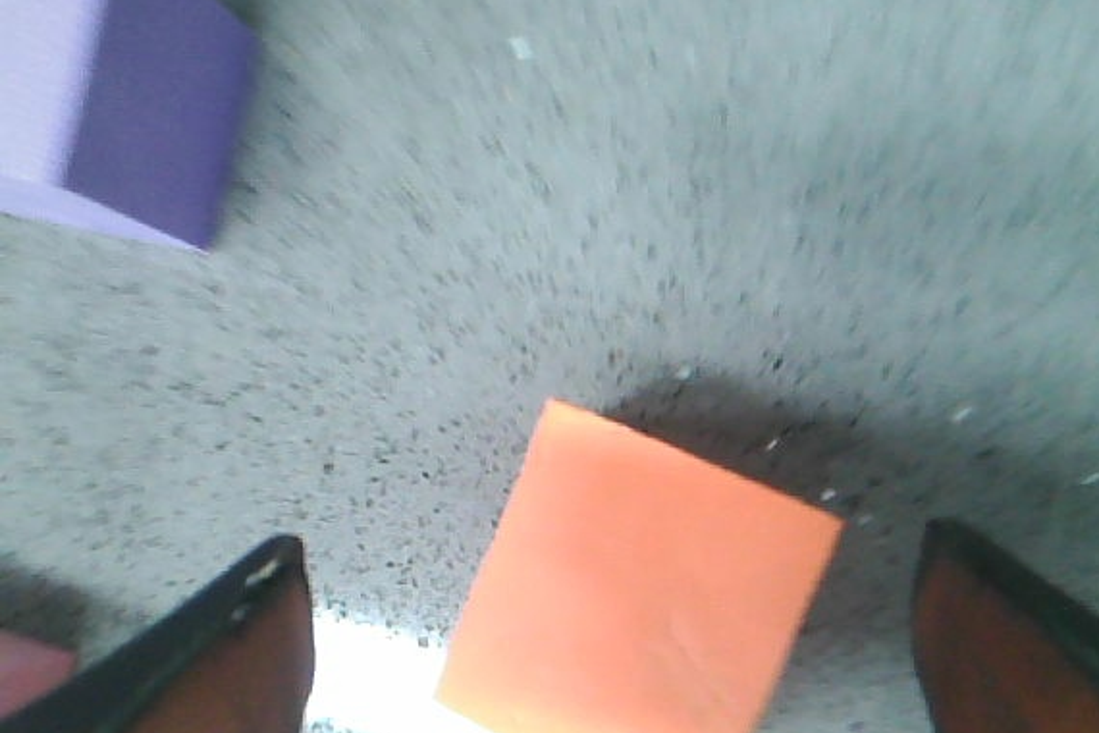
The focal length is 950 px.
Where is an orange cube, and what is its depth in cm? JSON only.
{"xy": [644, 585], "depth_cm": 17.3}
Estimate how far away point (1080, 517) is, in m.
0.223
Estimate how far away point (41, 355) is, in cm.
25.5
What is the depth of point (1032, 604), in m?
0.092
